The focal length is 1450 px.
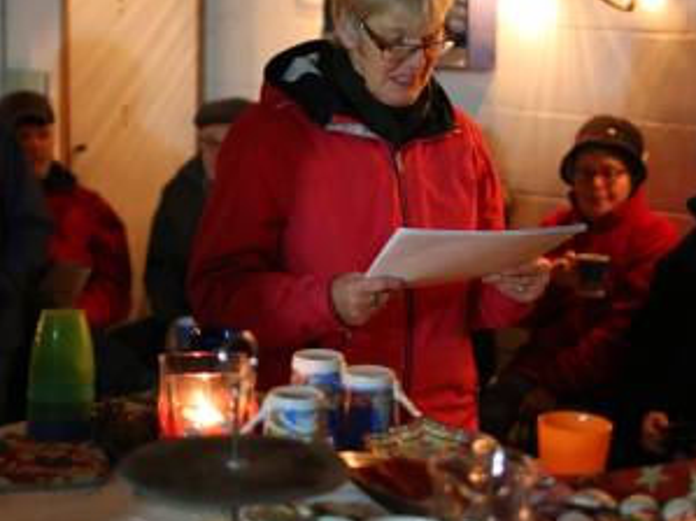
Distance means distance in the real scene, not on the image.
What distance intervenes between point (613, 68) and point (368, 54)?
2213 millimetres

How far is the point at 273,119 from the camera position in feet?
7.19

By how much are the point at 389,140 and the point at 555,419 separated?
52 centimetres

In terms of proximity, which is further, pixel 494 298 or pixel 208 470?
pixel 494 298

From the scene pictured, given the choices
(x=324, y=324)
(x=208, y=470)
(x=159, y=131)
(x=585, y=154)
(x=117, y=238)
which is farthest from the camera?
(x=159, y=131)

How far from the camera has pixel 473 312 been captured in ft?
7.65

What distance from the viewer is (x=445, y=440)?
1905 mm

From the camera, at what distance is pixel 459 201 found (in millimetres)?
2293

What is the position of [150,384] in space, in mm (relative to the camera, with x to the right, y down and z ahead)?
(-500, 314, 3690)

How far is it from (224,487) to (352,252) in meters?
0.85

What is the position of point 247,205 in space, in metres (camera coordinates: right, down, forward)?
(-0.15, -0.08, 2.17)

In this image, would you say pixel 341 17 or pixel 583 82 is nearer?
pixel 341 17

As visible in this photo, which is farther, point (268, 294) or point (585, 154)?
point (585, 154)

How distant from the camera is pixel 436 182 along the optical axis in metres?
2.26

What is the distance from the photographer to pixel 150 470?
1.42 meters

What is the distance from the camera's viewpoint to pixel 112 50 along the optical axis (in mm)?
5278

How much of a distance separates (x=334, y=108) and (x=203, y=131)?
84.1 inches

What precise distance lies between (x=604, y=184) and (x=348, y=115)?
1.79m

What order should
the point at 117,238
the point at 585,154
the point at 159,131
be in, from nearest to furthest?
the point at 585,154
the point at 117,238
the point at 159,131

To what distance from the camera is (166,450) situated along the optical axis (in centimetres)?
149

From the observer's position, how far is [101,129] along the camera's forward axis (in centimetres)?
530

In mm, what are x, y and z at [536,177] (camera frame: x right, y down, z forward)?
(587, -257, 4480)

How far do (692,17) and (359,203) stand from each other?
2157mm
